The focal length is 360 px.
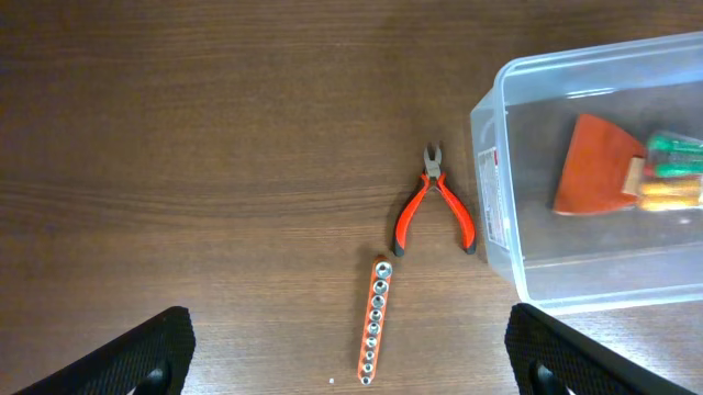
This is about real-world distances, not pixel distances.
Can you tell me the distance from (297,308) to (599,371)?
1.058ft

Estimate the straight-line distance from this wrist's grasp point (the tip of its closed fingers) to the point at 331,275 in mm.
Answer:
266

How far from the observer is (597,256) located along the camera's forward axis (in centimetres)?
35.1

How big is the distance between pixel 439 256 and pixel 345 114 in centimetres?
17.0

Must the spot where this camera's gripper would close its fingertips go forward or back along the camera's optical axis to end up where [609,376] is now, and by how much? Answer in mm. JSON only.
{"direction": "back", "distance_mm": 36}

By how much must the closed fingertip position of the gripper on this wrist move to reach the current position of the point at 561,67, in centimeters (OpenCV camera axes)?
(15.5, -13.0, 16.5)

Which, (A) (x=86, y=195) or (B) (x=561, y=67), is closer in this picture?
(B) (x=561, y=67)

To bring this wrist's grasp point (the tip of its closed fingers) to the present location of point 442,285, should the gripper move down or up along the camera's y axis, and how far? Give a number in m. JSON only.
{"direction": "down", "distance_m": 0.054}

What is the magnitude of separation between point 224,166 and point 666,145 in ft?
1.376

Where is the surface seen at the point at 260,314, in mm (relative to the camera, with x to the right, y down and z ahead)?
(-93, 117, 358)

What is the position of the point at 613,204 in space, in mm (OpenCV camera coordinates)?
(254, 6, 344)

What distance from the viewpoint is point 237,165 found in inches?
14.14

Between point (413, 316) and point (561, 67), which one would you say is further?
point (413, 316)

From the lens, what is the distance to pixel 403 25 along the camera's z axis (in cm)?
35.6

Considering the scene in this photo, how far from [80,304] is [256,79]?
0.293 meters

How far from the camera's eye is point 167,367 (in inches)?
3.26

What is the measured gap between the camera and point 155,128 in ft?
1.186

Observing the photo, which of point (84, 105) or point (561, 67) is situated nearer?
point (561, 67)

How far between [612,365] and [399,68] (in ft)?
1.099

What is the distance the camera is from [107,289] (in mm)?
362

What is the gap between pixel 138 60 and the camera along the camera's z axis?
0.362 meters

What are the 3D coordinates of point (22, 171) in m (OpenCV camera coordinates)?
(-0.342, -0.027, 0.365)

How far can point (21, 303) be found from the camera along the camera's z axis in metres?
0.364

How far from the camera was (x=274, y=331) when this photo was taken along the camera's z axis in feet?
1.175

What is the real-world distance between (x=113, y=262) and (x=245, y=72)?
236 millimetres
